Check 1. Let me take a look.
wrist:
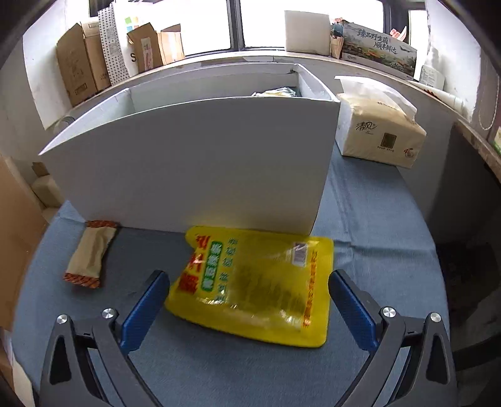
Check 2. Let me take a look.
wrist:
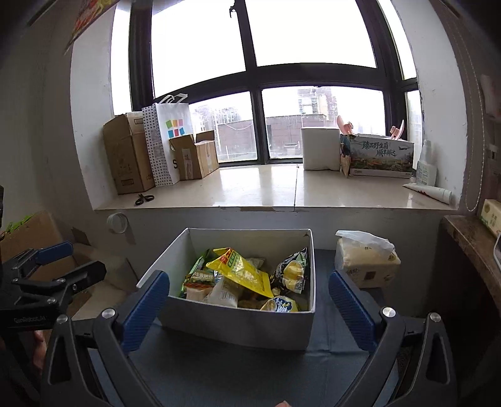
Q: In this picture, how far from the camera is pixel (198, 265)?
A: 15.9 inches.
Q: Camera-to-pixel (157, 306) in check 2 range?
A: 3.6 inches.
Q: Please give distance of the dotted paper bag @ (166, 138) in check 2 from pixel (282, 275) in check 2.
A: 30.8 inches.
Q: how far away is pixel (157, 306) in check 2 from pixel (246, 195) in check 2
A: 20.0 inches.
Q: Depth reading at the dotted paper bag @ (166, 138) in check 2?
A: 30.9 inches.
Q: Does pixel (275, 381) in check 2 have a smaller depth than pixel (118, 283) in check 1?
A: No.
